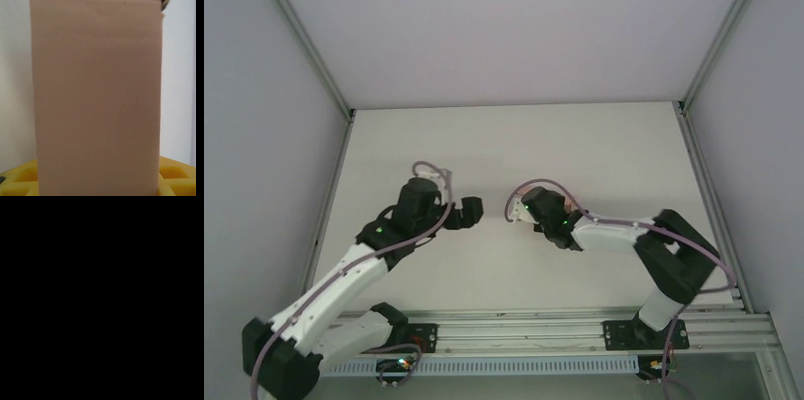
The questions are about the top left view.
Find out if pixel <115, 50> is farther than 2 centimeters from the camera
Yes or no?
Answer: Yes
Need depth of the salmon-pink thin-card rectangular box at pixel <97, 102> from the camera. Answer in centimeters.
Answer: 5.1
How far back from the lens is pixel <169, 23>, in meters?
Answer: 0.285
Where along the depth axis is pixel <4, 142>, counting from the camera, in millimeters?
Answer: 109
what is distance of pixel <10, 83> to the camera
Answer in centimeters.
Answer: 10.7
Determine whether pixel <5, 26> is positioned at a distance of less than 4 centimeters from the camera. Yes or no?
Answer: No
